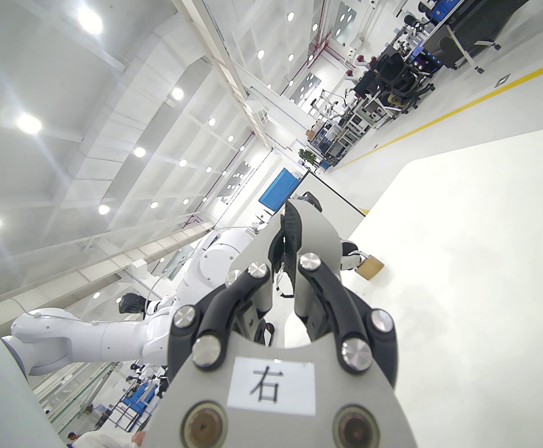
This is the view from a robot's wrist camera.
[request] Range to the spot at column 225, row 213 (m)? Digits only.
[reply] 6.615
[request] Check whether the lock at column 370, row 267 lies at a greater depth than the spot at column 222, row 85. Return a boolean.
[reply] False
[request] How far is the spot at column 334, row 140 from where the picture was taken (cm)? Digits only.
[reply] 578.9
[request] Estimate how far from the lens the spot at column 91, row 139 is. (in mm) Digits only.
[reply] 3177
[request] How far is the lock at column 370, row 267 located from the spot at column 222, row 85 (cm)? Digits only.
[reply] 577.3
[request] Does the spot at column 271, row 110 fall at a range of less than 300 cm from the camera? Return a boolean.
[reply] False
